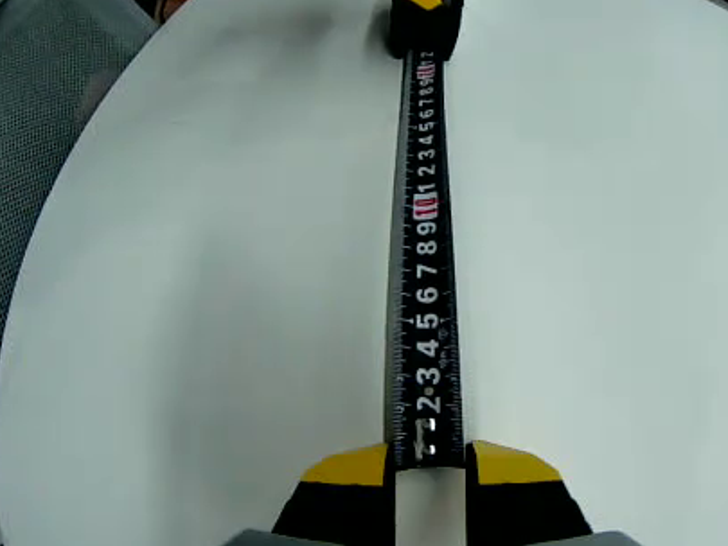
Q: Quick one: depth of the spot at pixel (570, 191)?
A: About 16.5 centimetres
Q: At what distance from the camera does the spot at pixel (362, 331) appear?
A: About 14.9 centimetres
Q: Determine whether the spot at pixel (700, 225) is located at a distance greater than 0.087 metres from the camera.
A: Yes
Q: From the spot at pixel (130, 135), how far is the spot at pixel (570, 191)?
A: About 28.2 centimetres
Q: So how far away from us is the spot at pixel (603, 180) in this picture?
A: About 16.6 centimetres
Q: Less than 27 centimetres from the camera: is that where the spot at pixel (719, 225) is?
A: Yes
